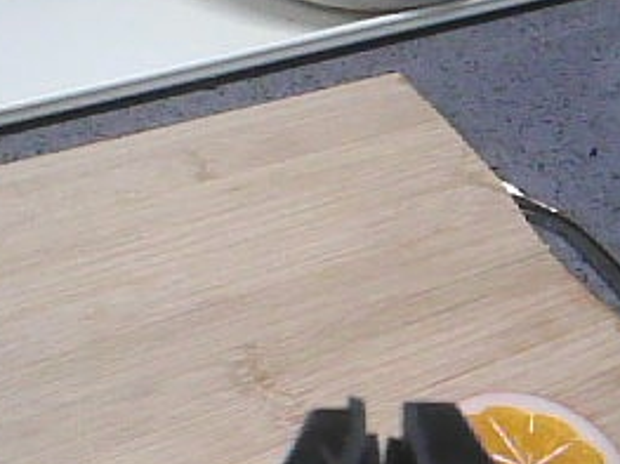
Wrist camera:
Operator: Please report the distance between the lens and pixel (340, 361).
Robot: Roughly 13.7 in from the viewpoint.
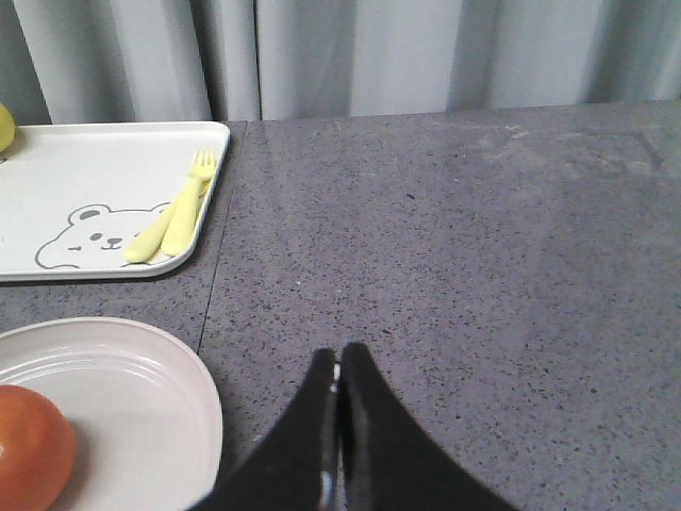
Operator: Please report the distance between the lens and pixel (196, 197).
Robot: Roughly 18.5 in from the viewpoint.
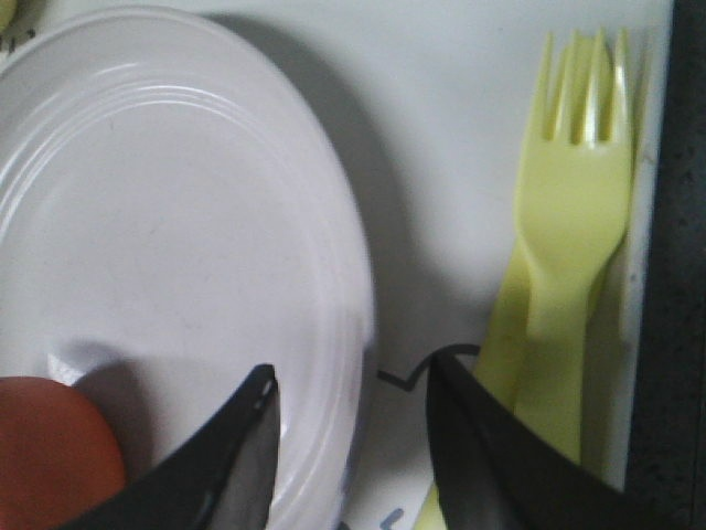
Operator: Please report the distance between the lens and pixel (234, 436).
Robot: Roughly 3.3 in from the viewpoint.
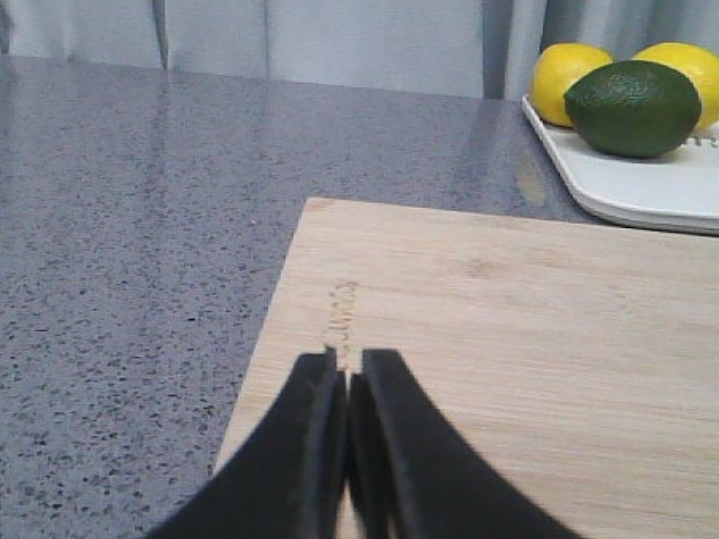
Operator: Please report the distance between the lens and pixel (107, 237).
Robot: Roughly 14.1 in from the viewpoint.
